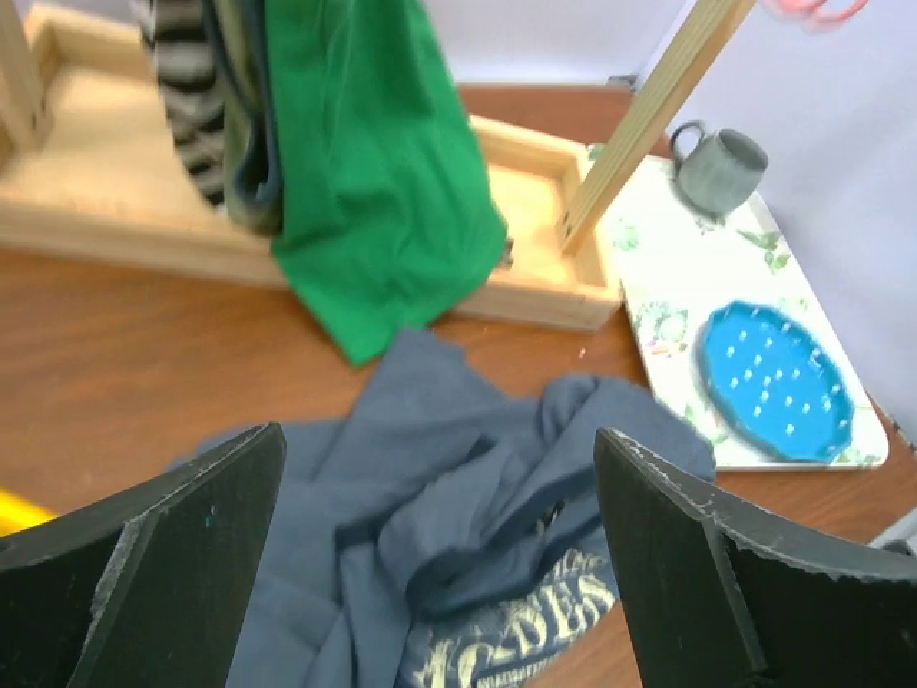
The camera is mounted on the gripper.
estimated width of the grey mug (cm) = 13
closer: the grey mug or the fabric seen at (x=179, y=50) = fabric
